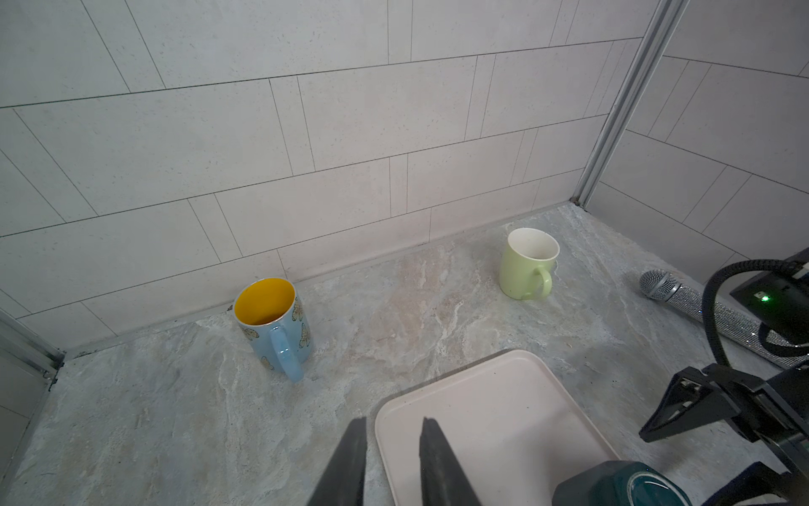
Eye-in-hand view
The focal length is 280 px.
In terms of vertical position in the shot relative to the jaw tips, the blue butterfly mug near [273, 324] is further up.
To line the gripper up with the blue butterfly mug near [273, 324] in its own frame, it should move 147 mm to the left and 134 mm down.
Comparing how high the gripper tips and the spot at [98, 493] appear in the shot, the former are higher.
